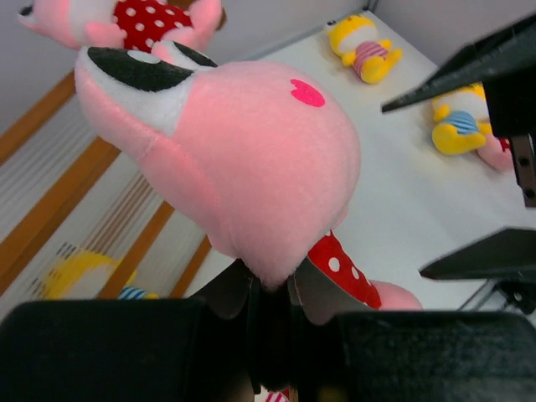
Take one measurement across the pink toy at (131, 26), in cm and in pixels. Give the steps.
True span ≈ 20.2 cm
Edges: (26, 26), (217, 26)
Span in pixels = 217 - 26 = 191 px
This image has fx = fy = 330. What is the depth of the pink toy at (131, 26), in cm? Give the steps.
Distance from the camera = focal length × true span / span in pixels = 330 × 20.2 / 191 = 34.9 cm
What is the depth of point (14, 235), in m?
0.29
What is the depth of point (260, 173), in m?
0.09
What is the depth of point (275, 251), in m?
0.09
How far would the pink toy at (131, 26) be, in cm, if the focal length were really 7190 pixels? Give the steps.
Distance from the camera = focal length × true span / span in pixels = 7190 × 20.2 / 191 = 760.4 cm
